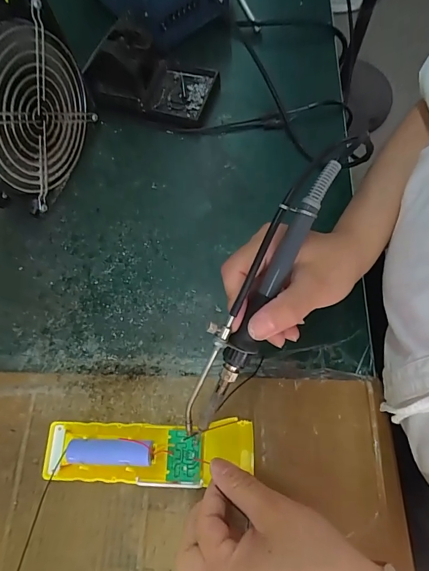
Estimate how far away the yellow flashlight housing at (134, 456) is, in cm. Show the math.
Edge pixels: (44, 456), (254, 452)
Actual size parallel to the image plane ≈ 15.9 cm
Size in pixels = √((254 - 44)² + (456 - 452)²) = 210 px
Focal length ≈ 360 px
Depth = focal length · actual size / size in pixels = 360 · 15.9 / 210 = 27.3 cm
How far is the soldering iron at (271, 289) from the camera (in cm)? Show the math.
Edge pixels: (361, 134), (186, 430)
Actual size parallel to the image plane ≈ 22.4 cm
Size in pixels = √((361 - 186)² + (430 - 134)²) = 344 px
Depth = focal length · actual size / size in pixels = 360 · 22.4 / 344 = 23.4 cm
